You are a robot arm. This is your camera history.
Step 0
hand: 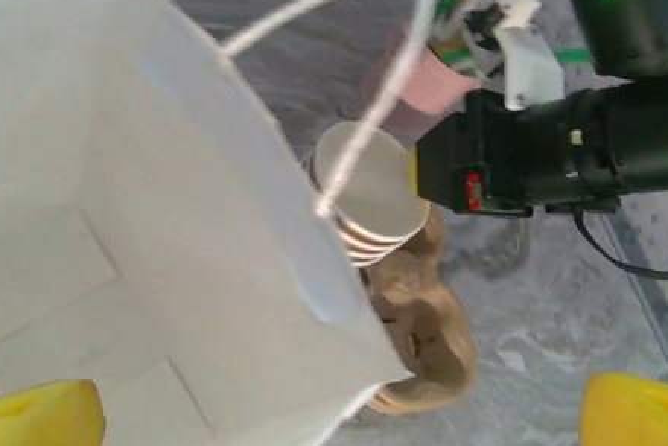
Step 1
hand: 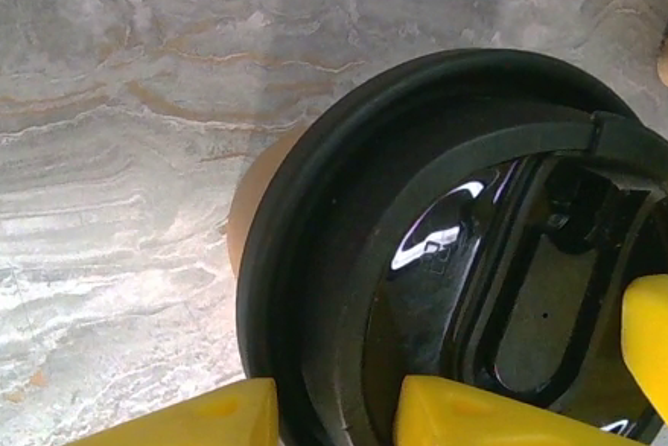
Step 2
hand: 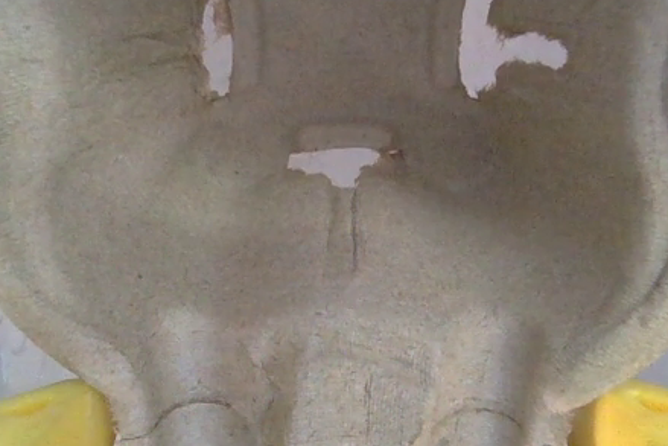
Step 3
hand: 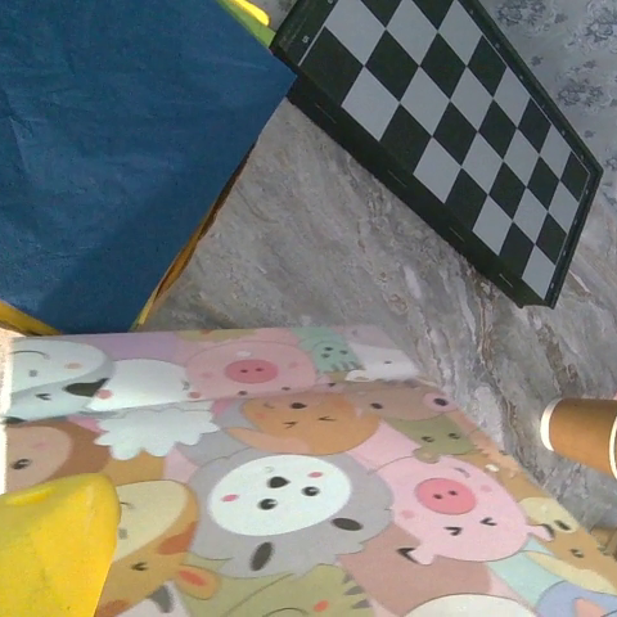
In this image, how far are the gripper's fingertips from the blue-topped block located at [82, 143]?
about 9.8 inches
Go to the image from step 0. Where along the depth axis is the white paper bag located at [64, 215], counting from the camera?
about 17.9 inches
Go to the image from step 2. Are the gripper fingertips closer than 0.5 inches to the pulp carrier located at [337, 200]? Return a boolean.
false
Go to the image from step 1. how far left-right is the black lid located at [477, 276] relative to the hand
right: 0.9 inches
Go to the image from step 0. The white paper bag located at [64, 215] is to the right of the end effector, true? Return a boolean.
false
